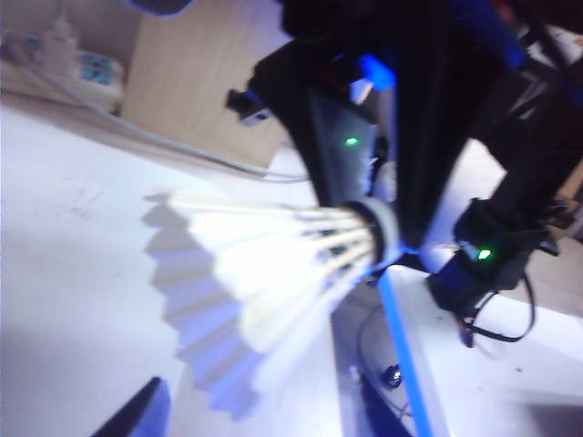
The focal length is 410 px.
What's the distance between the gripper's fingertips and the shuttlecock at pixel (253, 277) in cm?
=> 2.4 cm
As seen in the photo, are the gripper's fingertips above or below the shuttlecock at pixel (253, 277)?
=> below
